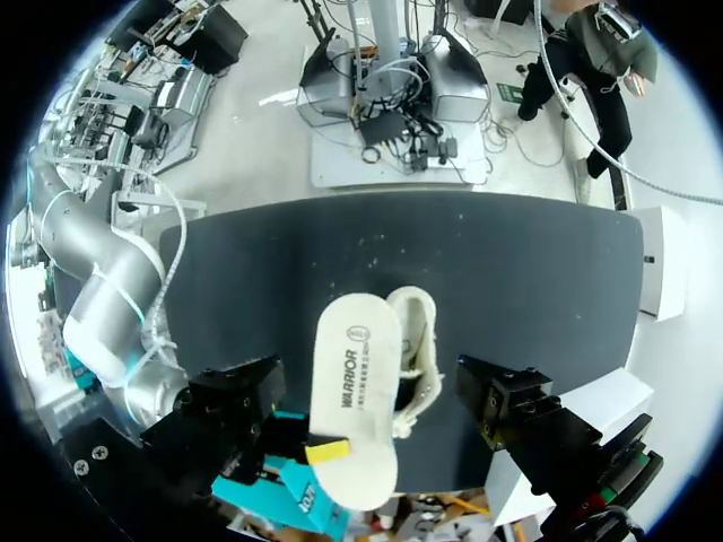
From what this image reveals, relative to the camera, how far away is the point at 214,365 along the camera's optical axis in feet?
1.449

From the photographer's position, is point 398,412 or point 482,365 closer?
point 482,365

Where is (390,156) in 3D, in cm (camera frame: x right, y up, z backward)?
(9.5, 52.8, -94.2)

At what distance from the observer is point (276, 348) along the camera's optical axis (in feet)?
1.330

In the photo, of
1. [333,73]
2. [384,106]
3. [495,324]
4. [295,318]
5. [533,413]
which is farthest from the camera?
[384,106]

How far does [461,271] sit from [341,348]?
24.1cm

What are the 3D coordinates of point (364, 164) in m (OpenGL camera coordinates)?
(-0.018, 0.498, -0.966)

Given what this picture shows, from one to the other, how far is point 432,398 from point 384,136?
1.009 m

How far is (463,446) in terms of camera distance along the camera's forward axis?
38.1 centimetres

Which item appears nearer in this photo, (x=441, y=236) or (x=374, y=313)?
(x=374, y=313)

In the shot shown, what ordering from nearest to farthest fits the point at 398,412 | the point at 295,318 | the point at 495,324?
the point at 398,412
the point at 495,324
the point at 295,318

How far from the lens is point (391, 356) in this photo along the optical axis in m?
0.169

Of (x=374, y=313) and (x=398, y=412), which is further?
(x=398, y=412)

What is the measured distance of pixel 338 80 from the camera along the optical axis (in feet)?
2.340

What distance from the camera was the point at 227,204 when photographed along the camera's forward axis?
3.892ft

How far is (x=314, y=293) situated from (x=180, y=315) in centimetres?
38.2

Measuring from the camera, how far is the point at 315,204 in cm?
36.3

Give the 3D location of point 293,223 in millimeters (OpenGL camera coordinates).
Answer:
(-123, 90, -371)

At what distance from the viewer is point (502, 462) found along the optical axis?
1.049 ft

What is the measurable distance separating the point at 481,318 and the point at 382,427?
250mm

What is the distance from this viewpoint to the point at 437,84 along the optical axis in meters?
0.674

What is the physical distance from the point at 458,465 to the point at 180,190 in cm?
205.6

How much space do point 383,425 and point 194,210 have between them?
157.8 centimetres
